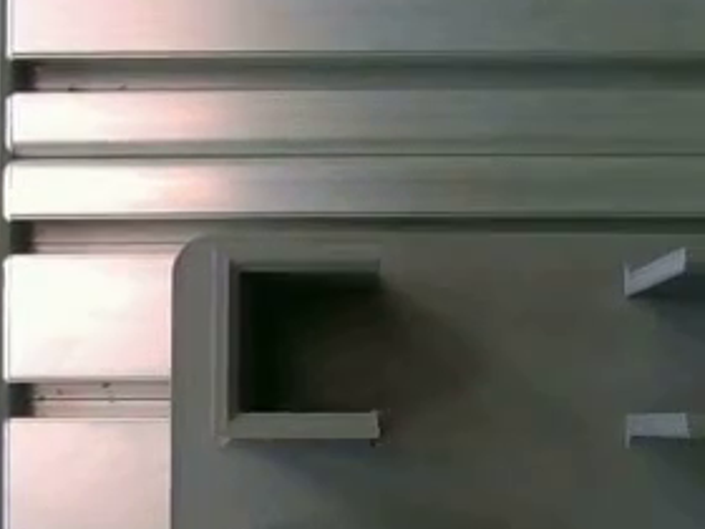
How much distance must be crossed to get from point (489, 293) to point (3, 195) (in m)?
0.122

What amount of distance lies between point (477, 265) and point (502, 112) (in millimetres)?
41

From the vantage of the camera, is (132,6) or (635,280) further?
(132,6)

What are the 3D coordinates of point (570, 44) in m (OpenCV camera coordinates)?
(0.054, -0.054, 0.255)

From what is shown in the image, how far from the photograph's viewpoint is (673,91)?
255mm

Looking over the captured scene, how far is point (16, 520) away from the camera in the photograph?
0.773ft

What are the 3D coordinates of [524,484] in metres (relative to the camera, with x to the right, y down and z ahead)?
(0.041, 0.052, 0.232)

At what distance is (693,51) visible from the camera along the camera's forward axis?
0.256 meters

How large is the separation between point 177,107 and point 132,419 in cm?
7.8

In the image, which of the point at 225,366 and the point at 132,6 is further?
the point at 132,6

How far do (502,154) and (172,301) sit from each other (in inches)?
3.48

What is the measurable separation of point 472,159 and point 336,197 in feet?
0.113

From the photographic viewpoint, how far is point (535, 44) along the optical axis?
25.5 cm

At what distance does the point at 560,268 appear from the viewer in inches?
9.48

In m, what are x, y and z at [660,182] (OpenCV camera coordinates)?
(0.076, -0.020, 0.250)

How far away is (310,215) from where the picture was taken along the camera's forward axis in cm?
24.8

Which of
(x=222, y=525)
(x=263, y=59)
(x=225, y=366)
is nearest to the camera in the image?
(x=225, y=366)

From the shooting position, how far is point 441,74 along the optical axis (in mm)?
255

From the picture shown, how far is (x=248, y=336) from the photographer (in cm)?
21.5

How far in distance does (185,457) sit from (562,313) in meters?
0.096

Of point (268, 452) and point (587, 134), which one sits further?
point (587, 134)

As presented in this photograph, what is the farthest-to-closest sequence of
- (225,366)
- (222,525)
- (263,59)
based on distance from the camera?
(263,59)
(222,525)
(225,366)

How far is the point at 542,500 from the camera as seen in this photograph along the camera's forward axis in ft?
0.761
